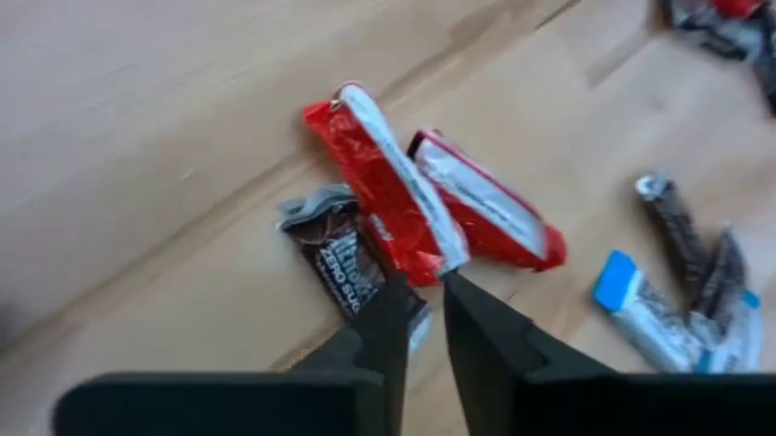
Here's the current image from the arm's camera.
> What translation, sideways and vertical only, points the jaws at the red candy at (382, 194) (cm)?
1.4 centimetres to the left, then 1.4 centimetres up
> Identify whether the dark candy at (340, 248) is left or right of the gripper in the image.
Left
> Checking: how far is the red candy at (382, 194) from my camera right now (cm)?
Approximately 14.8 centimetres
